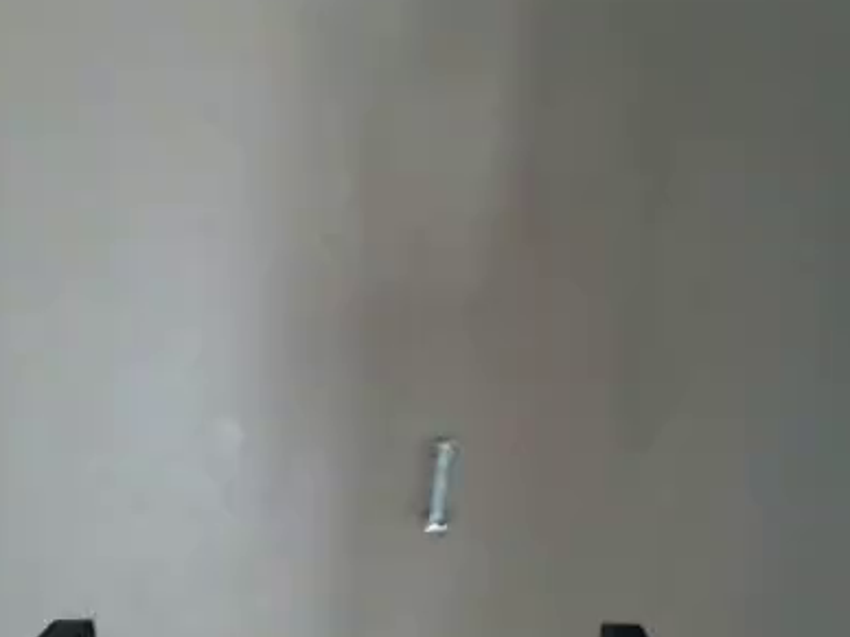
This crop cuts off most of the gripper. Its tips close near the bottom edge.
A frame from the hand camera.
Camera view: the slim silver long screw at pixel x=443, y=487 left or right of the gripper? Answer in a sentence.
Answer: Aligning the TCP with the slim silver long screw at pixel x=443, y=487 requires a shift to the right.
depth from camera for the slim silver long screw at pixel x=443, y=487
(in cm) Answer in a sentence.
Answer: The picture puts the slim silver long screw at pixel x=443, y=487 at a depth of 31.3 cm.
